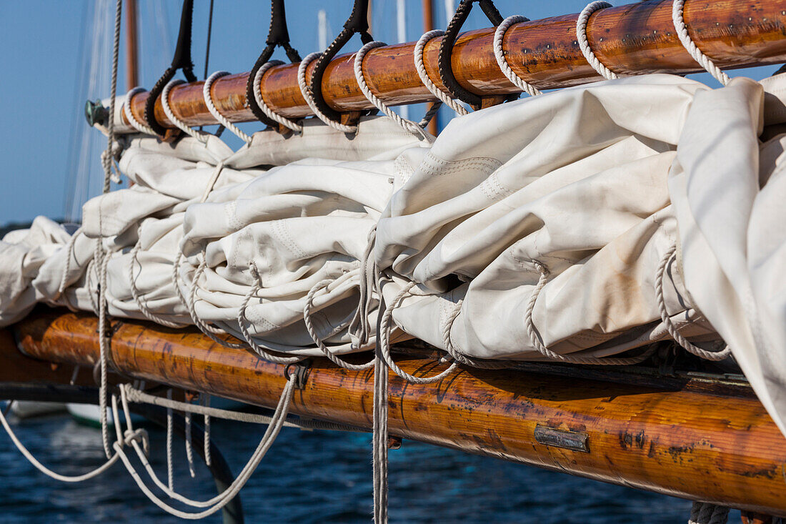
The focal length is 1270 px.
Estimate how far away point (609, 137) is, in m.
2.618
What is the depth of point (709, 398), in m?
2.685
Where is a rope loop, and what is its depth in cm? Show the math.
Location: (668, 319)
Endpoints: (658, 264), (706, 359)
Size in pixels = sqrt((706 - 658)^2 + (359 - 264)^2) = 106 px
Physical size ≈ 21.0 cm
Distance = focal length * physical size / size in pixels = 1270 * 21.0 / 106 = 251.6 cm
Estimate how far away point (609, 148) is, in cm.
261.5
